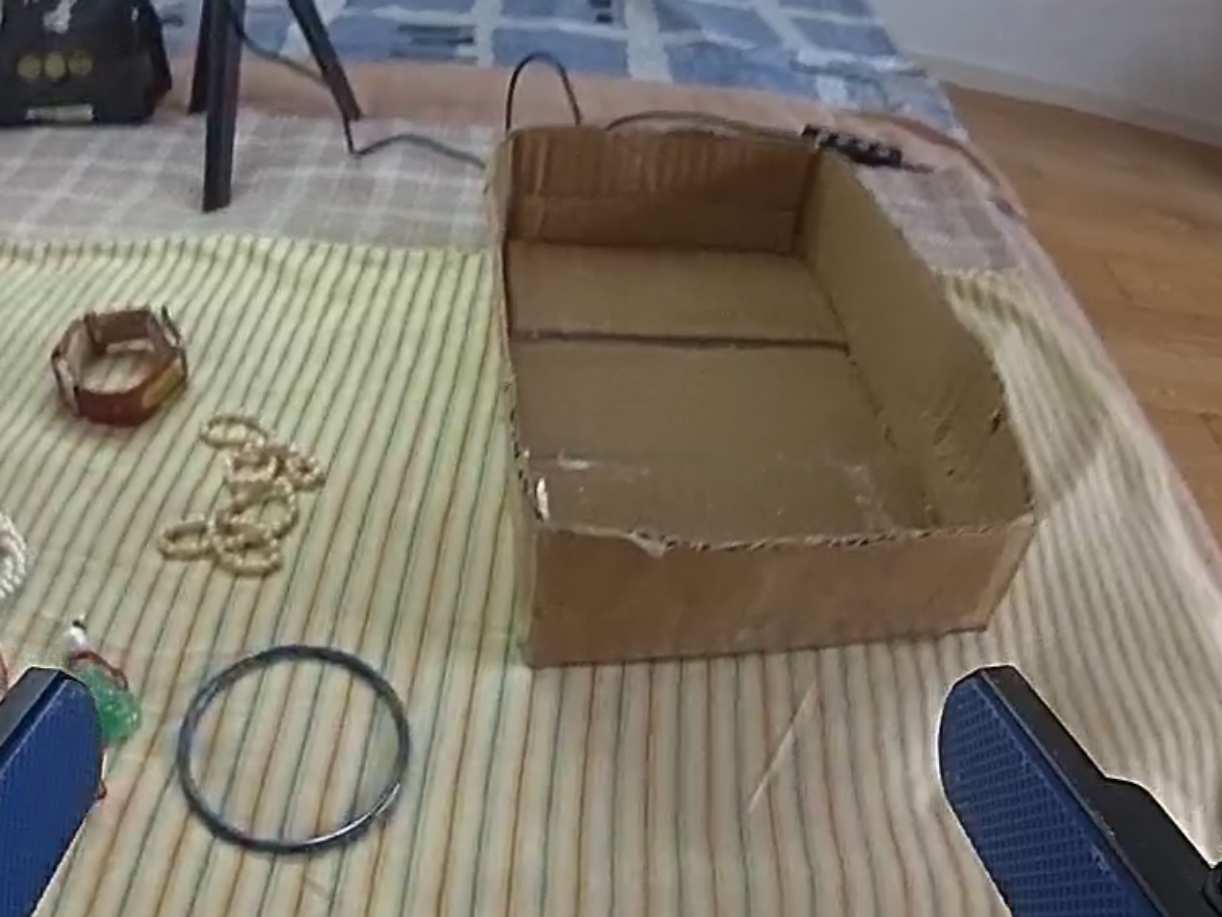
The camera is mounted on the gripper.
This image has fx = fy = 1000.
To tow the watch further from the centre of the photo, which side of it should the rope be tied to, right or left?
left
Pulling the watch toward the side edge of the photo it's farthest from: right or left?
right
